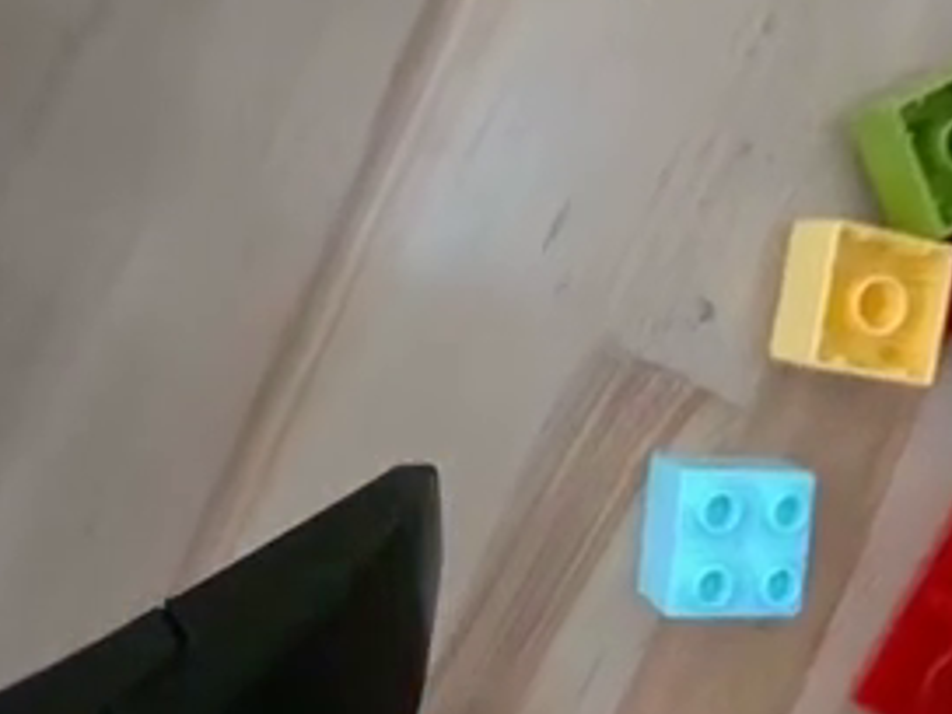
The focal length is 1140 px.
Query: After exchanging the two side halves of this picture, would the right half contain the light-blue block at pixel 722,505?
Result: no
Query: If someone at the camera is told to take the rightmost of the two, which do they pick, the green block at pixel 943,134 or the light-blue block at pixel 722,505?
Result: the green block
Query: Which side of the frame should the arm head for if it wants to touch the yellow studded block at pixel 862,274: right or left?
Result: right
